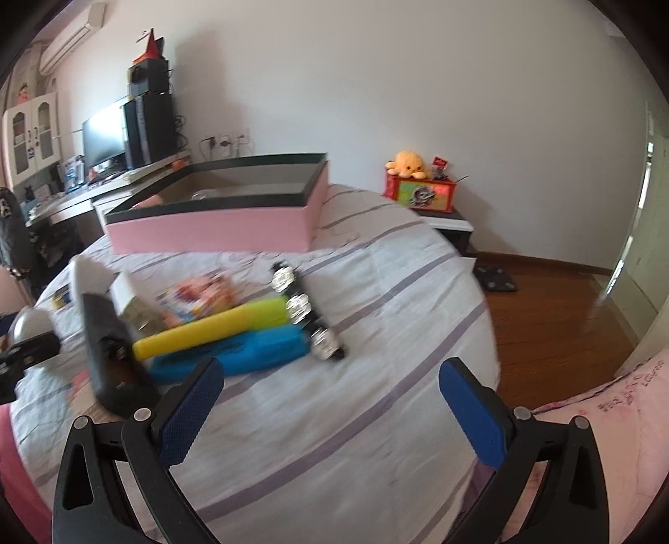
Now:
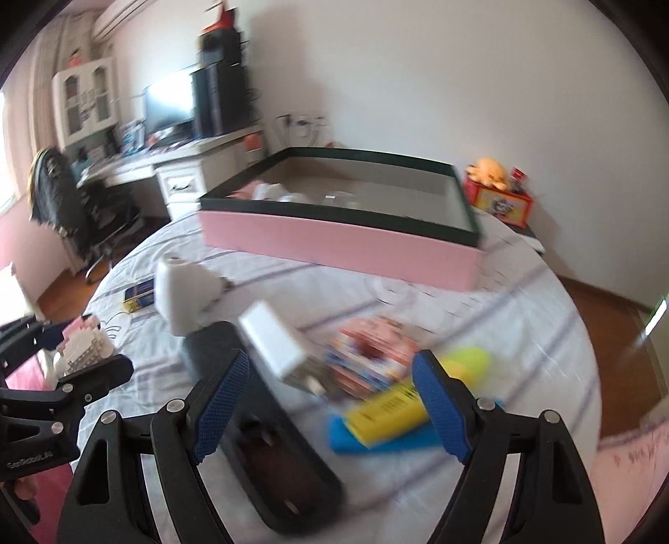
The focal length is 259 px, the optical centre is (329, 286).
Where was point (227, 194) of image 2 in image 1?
[128, 208]
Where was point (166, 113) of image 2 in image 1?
[103, 146]
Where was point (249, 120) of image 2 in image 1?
[177, 147]
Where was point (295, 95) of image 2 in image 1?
[217, 117]
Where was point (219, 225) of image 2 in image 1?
[121, 234]
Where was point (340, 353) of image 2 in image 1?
[166, 299]
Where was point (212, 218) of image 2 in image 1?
[114, 229]
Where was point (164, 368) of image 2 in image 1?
[73, 336]
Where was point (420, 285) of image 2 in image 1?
[265, 252]
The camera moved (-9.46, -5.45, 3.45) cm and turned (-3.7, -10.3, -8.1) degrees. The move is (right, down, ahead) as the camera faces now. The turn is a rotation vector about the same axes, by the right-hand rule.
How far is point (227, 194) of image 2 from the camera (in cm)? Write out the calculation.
Match in image 1: (128, 208)
Lens distortion: too large to triangulate
Estimated depth ≈ 28.0 cm
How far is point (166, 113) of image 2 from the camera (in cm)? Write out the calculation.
Match in image 1: (103, 146)
Lens distortion: too large to triangulate
Estimated depth ≈ 107.5 cm
